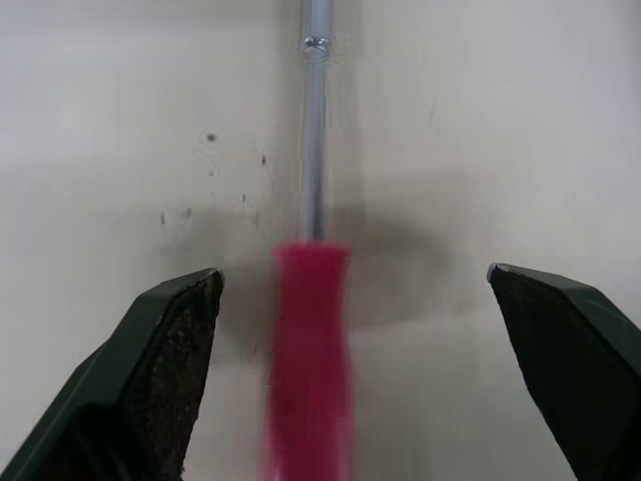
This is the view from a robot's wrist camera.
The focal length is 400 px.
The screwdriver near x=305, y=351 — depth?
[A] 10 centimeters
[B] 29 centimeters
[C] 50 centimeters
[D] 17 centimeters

A

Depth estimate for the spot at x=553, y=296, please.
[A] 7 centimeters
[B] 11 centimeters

A

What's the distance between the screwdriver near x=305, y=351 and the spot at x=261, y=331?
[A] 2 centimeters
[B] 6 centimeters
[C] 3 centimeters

A

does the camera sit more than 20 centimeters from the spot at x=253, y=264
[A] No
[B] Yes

A

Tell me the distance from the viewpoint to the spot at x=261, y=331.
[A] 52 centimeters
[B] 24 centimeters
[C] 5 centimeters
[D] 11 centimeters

D

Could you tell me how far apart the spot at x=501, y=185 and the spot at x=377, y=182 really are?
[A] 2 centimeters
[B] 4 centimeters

B

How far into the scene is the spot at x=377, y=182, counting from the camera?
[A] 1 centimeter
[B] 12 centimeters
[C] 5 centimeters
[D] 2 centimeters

B

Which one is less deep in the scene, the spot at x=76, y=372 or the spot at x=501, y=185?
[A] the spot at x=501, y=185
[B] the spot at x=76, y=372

B

